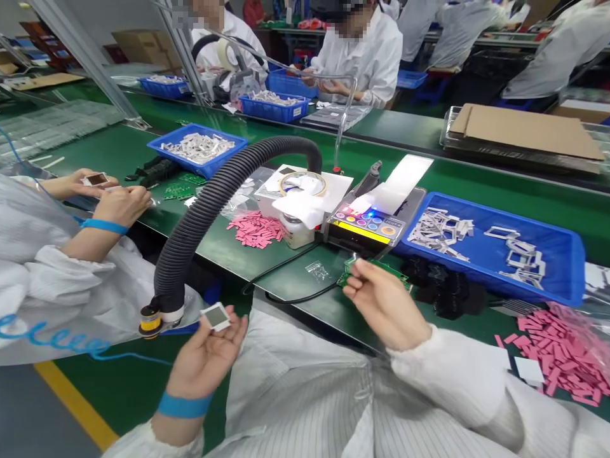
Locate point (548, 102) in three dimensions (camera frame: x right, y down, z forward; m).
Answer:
(2.781, -1.929, 2.336)

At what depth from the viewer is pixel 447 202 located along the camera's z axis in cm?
42.3

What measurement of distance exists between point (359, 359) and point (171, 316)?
310mm

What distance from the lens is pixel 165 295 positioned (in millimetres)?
212

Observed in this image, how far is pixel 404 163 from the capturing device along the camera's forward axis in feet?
0.768

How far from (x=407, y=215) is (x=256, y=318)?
17.41 inches

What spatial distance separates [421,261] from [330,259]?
0.160m

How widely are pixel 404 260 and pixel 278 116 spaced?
78.8cm

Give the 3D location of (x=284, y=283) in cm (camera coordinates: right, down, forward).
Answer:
(-3.9, 13.2, 36.8)

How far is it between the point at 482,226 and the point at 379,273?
1.090 feet

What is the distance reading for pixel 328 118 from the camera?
751mm

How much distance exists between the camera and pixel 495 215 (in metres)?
0.399

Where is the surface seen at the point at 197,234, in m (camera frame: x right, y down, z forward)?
(-0.103, 0.006, 0.186)

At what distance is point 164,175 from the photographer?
53.4cm

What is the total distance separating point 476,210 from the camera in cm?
41.0

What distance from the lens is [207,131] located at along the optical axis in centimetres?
59.8

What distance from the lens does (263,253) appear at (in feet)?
1.314

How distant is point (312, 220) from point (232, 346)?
0.883 feet
